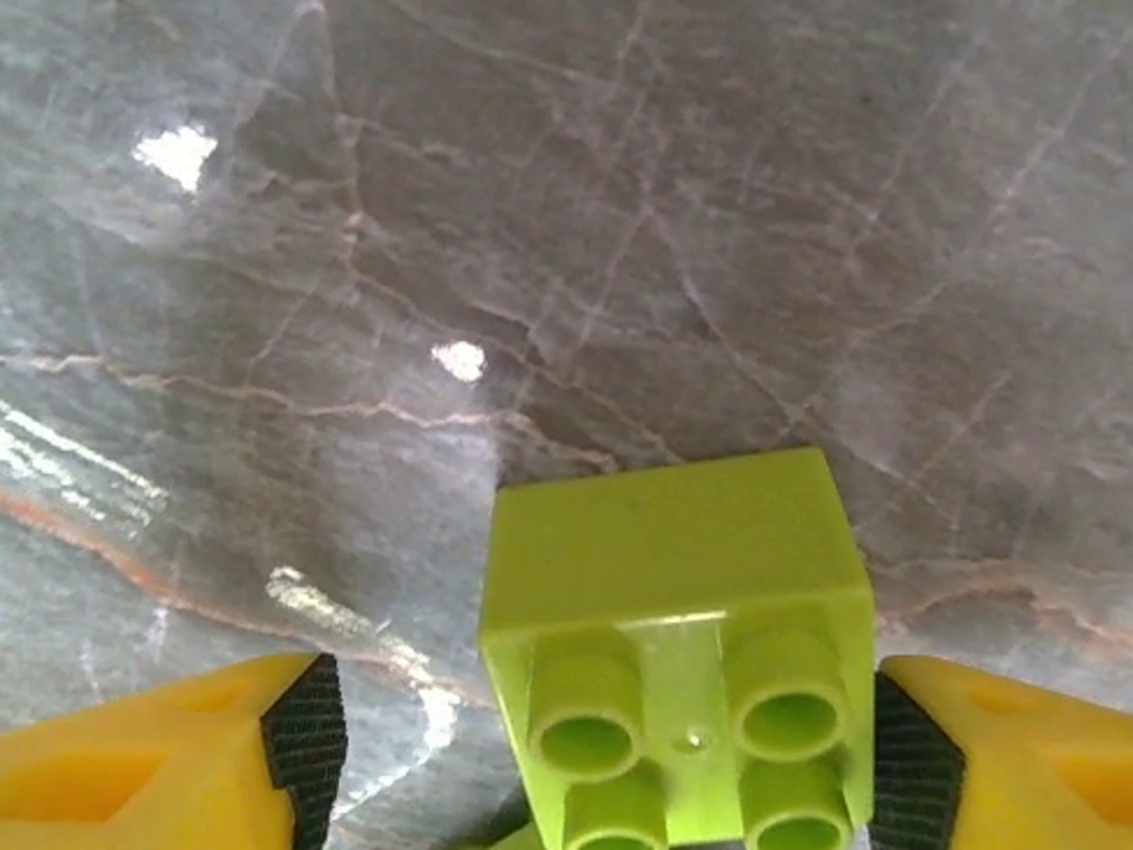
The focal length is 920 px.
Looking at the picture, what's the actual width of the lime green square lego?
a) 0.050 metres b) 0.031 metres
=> b
